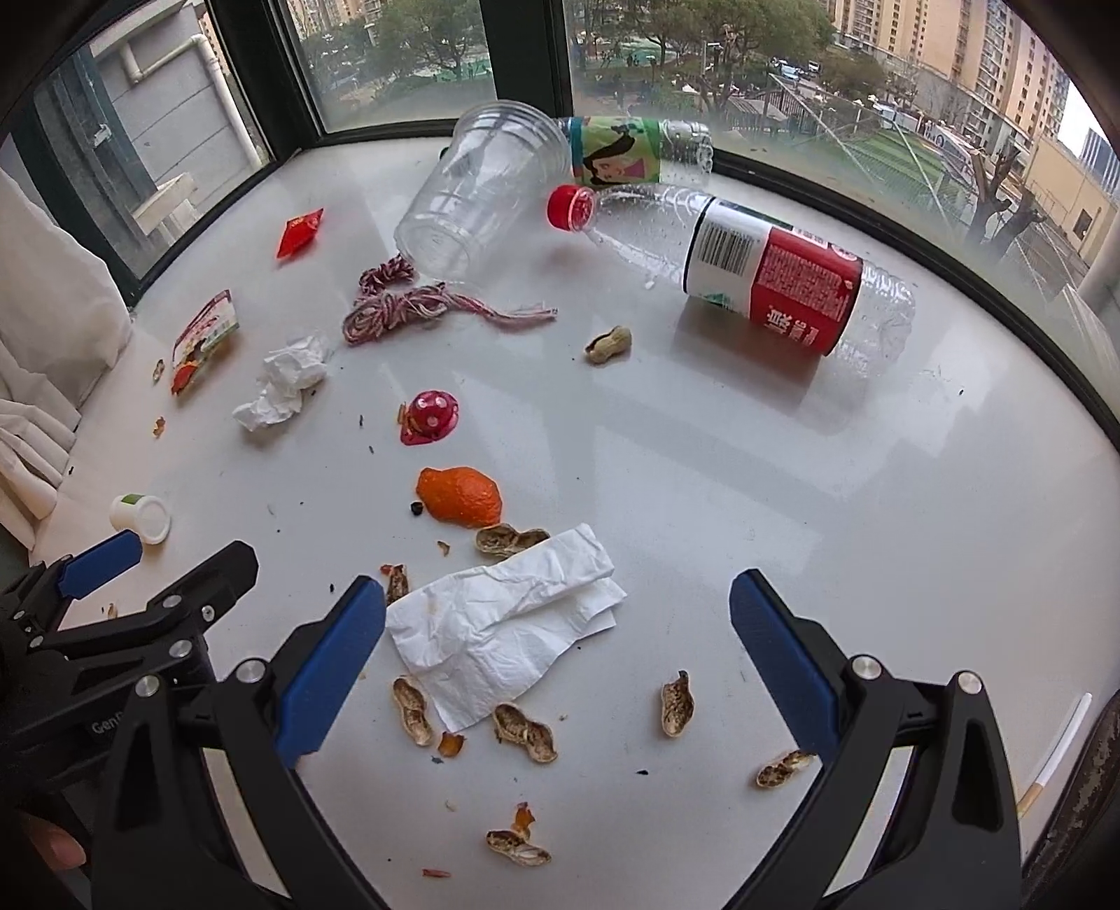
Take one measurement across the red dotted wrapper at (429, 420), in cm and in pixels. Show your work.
True span ~ 2.6 cm
Opposite edges: (429, 390), (429, 443)
Apparent span = 443 - 390 = 53 px
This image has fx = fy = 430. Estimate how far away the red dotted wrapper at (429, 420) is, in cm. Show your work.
Distance from the camera = focal length * true span / apparent span = 430 * 2.6 / 53 = 21.1 cm
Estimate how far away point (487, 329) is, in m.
0.240
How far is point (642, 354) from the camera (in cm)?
22.1
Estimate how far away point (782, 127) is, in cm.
24.8
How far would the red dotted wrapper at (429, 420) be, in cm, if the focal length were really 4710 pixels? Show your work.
Distance from the camera = focal length * true span / apparent span = 4710 * 2.6 / 53 = 231.1 cm
